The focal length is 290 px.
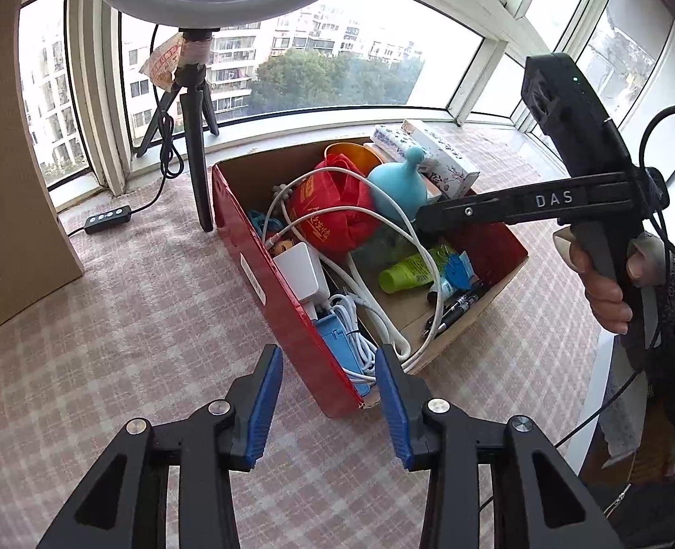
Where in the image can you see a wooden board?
(2, 193)

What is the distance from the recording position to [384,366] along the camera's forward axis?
4.00 inches

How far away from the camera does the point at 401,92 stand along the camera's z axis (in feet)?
1.807

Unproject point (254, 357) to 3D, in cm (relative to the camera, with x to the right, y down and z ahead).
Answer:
(-7.3, 7.3, 24.0)

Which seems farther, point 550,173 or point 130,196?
point 550,173

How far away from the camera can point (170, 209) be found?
0.295 metres

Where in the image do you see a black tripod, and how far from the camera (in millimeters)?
(194, 146), 237 millimeters

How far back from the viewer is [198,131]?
0.764 feet

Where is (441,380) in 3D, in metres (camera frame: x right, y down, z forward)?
(0.110, 0.110, 0.276)

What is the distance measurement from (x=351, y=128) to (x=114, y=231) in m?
0.442

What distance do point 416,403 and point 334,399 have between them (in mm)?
122

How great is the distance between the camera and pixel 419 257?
34.4 centimetres

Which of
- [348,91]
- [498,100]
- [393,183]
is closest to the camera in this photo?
[393,183]

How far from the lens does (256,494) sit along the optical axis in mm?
176

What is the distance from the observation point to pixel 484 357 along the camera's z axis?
307mm

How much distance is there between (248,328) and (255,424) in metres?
0.188

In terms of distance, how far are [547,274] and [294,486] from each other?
1.740 feet

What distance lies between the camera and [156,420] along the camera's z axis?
0.183 m
